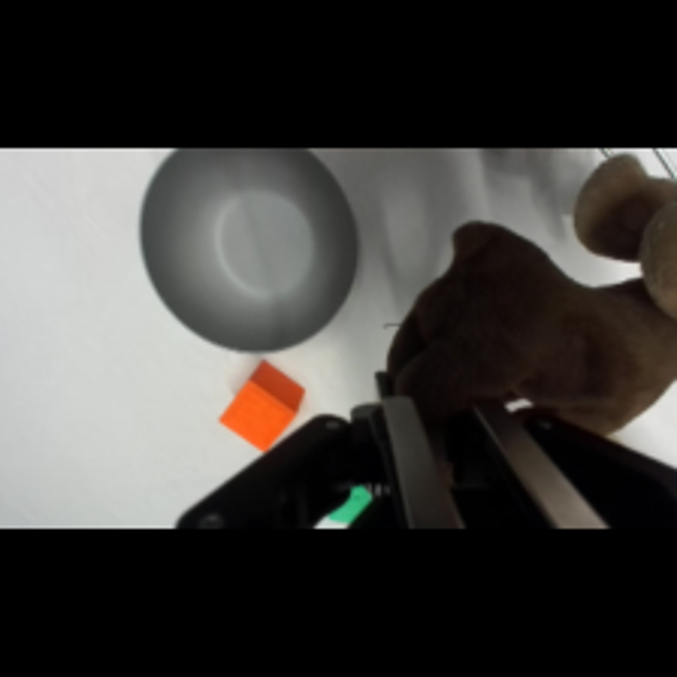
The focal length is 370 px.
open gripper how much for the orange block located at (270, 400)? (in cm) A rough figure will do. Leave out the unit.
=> 5
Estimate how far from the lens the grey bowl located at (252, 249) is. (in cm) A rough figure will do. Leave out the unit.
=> 35
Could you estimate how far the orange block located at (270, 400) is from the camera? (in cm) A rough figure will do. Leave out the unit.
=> 34
